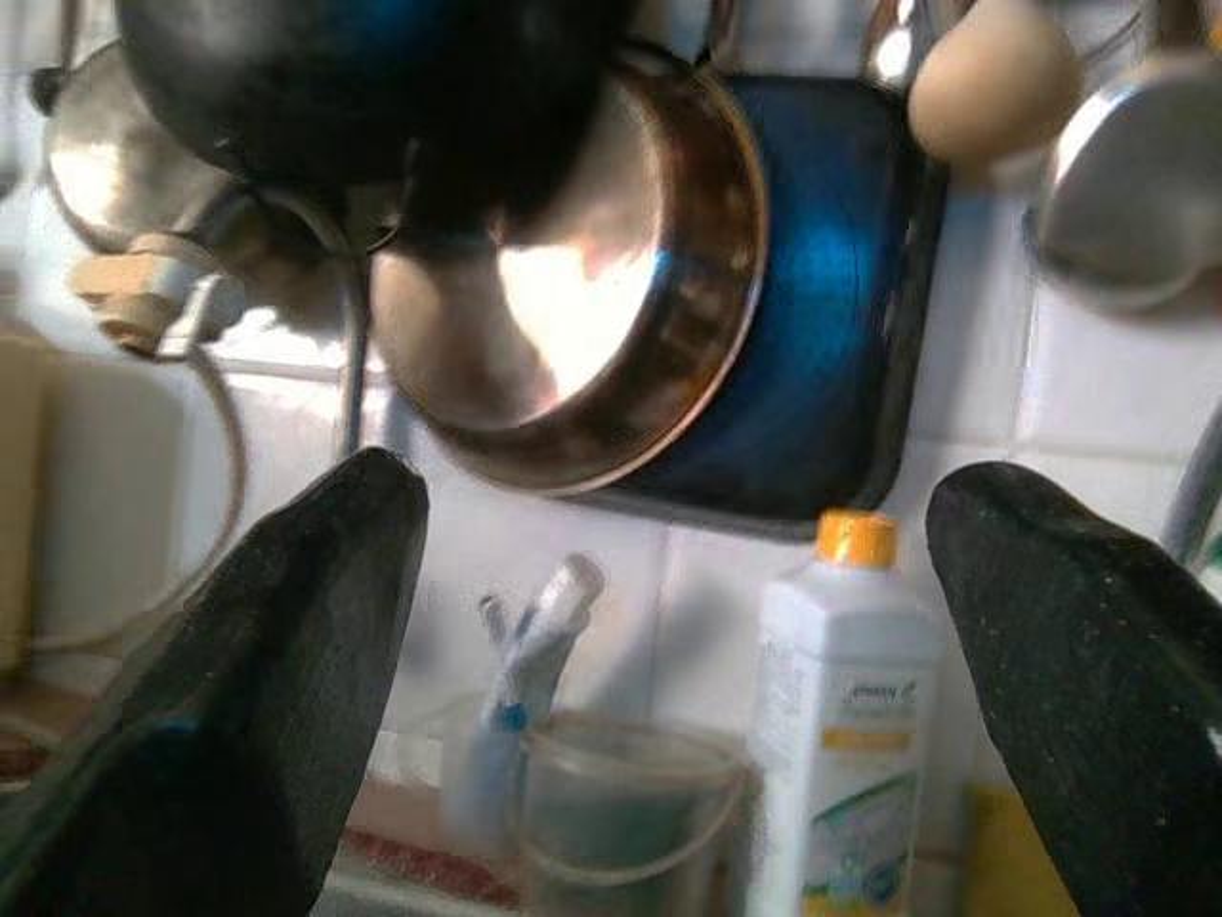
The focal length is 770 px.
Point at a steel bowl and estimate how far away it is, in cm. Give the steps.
Location: (562, 335)
Endpoints: (431, 423), (759, 161)
Size in pixels = √((759 − 431)² + (423 − 161)²) = 420 px
Real size ≈ 23.8 cm
Distance = focal length × real size ÷ size in pixels = 770 × 23.8 ÷ 420 = 43.6 cm
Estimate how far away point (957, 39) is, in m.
0.371
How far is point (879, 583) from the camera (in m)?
0.364
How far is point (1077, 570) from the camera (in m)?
0.071
